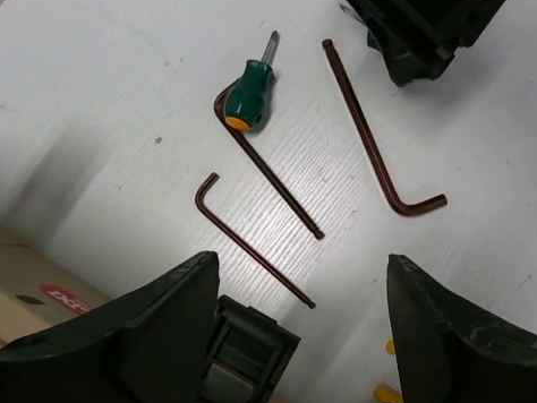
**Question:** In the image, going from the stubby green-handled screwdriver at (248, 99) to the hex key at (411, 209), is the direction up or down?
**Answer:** down

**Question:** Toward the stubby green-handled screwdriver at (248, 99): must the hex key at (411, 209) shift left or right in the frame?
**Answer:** left

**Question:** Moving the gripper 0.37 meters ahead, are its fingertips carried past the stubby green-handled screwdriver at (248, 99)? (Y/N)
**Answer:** Y

